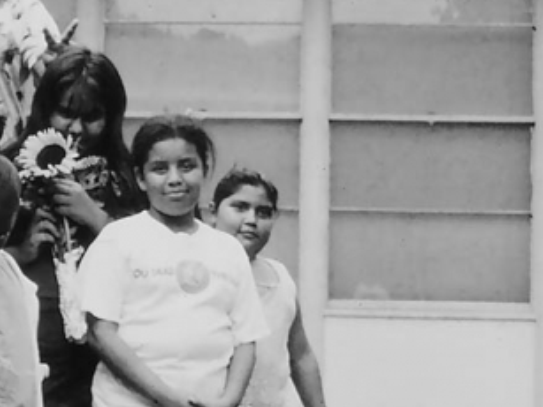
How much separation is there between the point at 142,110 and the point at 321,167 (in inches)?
37.0

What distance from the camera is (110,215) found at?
26.0ft

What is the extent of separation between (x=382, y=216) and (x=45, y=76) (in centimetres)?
878

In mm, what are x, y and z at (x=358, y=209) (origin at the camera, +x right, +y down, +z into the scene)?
(432, 31, 16479)

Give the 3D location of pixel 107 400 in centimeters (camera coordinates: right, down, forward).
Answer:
(-38, 45, 753)

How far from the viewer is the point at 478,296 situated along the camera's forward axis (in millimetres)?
16488

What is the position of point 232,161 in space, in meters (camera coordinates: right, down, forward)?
(-0.19, -0.21, 16.51)

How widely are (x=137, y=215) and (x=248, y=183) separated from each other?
1.16 meters

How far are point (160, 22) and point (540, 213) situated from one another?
212 cm

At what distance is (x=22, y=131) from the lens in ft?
25.9

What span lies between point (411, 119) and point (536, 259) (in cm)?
93

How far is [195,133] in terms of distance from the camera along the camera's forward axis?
7754mm

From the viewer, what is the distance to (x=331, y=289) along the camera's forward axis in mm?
16489

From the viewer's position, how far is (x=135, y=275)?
7580mm

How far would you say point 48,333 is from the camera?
7733 mm

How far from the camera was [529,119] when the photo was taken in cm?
1647

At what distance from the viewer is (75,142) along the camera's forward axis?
25.3 ft

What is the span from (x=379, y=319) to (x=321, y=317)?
290 mm
